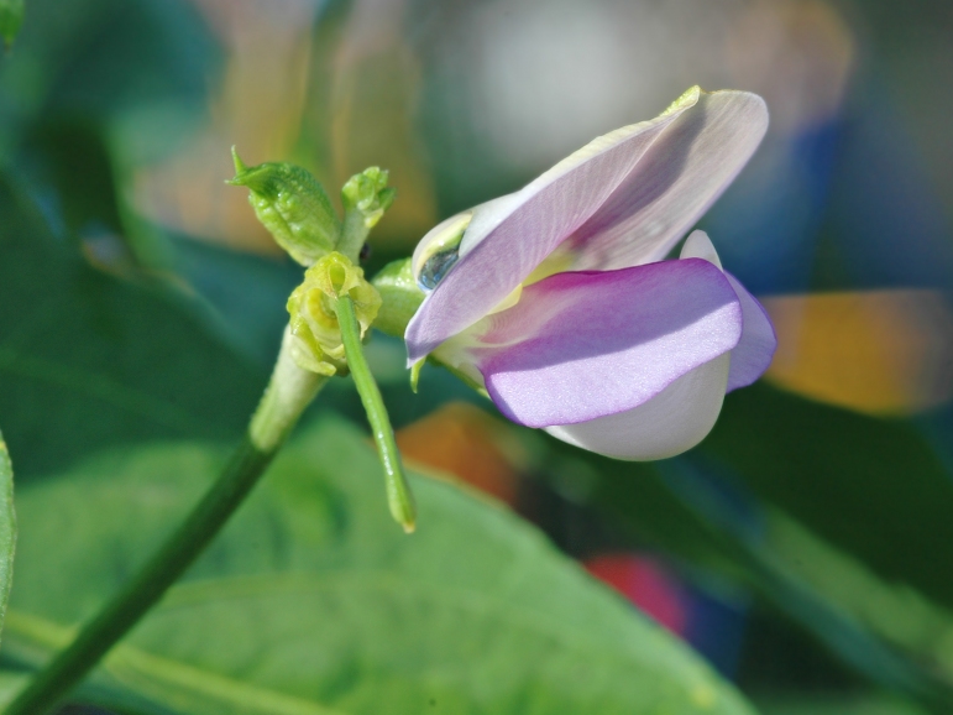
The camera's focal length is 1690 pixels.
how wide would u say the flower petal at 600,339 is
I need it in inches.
The flower petal at 600,339 is roughly 0.4 inches across.
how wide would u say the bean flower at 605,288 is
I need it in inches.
The bean flower at 605,288 is roughly 1.0 inches across.
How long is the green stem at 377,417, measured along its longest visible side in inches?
At its longest, the green stem at 377,417 measures roughly 0.5 inches.
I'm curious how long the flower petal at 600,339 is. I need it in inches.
Judging from the image, the flower petal at 600,339 is about 0.7 inches long.
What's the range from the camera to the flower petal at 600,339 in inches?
From the viewpoint of this photo, the flower petal at 600,339 is 4.2 inches away.
